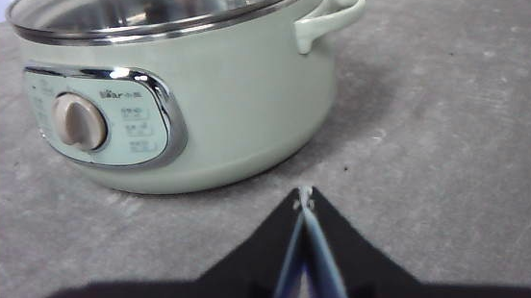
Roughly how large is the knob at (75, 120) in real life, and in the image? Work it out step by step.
True span ≈ 3.9 cm
Edge pixels: (54, 99), (99, 144)
Apparent span = √((99 − 54)² + (144 − 99)²) = 64 px
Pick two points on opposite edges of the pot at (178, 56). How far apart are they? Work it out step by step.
True span ≈ 25.3 cm
Edge pixels: (18, 0), (326, 113)
Apparent span = √((326 − 18)² + (113 − 0)²) = 328 px
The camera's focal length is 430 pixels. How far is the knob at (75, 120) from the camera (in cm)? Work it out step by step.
Depth = focal length × true span / apparent span = 430 × 3.9 / 64 = 26.2 cm
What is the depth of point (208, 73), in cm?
27.1
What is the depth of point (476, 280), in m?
0.248
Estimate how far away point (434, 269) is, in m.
0.257
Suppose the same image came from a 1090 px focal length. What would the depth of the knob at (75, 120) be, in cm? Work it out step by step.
Depth = focal length × true span / apparent span = 1090 × 3.9 / 64 = 66.4 cm
